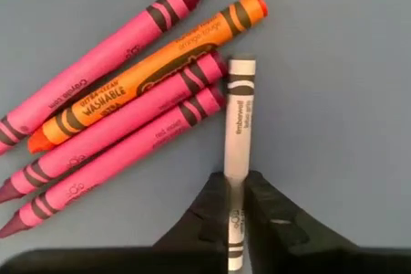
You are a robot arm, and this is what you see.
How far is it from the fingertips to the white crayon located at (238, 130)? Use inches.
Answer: 1.0
